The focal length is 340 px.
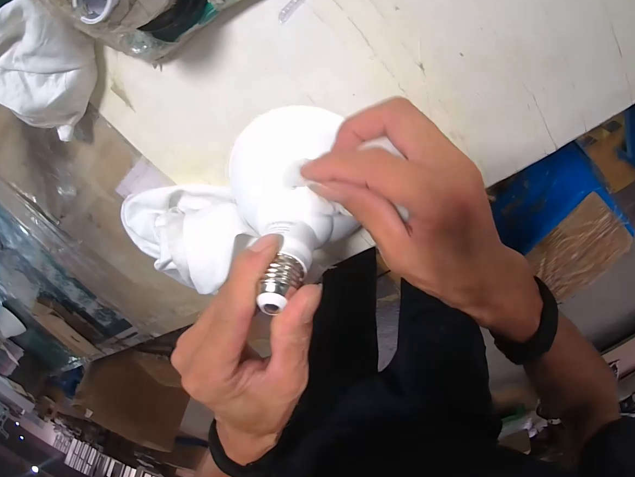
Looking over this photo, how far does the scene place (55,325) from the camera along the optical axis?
22.00 inches

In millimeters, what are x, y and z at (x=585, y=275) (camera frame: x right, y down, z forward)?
(607, 93, 575)

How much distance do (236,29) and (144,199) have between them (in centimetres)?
16.9

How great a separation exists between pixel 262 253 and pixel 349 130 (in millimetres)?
81

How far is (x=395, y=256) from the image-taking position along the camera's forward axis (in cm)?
18.3

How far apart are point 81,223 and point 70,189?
5.7cm

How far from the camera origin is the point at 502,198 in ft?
1.98

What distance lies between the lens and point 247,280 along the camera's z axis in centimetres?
16.5

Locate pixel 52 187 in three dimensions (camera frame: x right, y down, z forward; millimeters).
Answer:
(-326, -58, 313)

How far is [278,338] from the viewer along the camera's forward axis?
0.17 meters

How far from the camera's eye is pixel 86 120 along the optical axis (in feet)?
0.81

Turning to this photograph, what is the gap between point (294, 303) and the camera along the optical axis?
0.16 metres

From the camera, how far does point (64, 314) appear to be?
0.52m

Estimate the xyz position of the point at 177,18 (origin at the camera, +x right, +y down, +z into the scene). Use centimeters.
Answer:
(-8.6, -13.3, 15.9)

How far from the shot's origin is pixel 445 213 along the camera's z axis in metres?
0.15
